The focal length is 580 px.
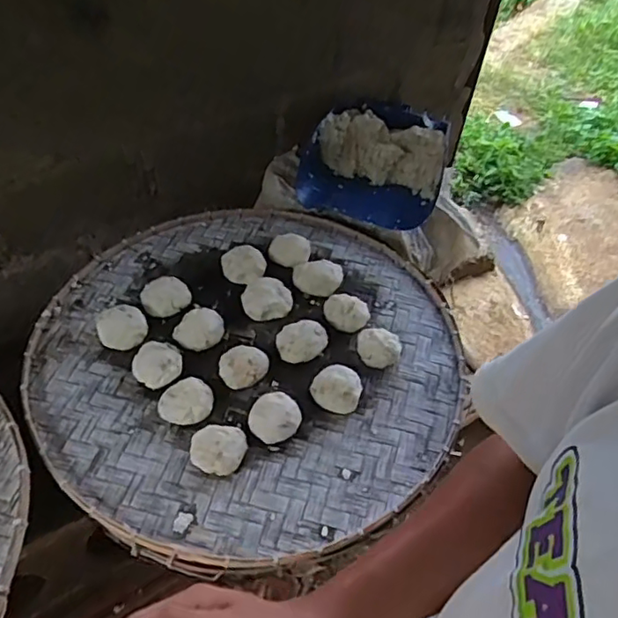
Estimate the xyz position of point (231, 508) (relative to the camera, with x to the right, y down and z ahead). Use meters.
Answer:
(-0.108, 0.279, 0.806)

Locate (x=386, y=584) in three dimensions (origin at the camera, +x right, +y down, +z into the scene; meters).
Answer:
(0.055, 0.196, 0.408)

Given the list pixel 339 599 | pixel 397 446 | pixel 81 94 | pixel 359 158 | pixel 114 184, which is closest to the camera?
pixel 339 599

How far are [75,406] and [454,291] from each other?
1.398 m

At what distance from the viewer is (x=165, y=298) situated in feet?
3.386

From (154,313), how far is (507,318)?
1.355 metres

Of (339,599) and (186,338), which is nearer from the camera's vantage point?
(339,599)

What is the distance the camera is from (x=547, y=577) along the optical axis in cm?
24.1

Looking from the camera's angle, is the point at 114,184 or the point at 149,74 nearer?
the point at 149,74

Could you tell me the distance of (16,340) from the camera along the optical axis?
4.209 feet

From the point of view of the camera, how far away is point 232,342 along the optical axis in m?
0.998

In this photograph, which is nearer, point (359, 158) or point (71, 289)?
point (71, 289)

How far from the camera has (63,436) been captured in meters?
0.864

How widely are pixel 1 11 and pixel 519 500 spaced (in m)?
0.947

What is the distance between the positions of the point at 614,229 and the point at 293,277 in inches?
69.35

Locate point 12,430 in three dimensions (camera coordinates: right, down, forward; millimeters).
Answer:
(-428, 175, 832)

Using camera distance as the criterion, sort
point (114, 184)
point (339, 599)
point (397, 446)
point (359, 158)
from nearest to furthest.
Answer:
point (339, 599)
point (397, 446)
point (114, 184)
point (359, 158)

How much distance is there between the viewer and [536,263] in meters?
2.306

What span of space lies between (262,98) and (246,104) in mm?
49

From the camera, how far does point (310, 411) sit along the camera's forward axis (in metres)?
0.906

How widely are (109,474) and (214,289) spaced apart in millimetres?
389

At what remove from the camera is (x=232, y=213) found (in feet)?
4.054

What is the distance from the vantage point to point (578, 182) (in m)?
2.493
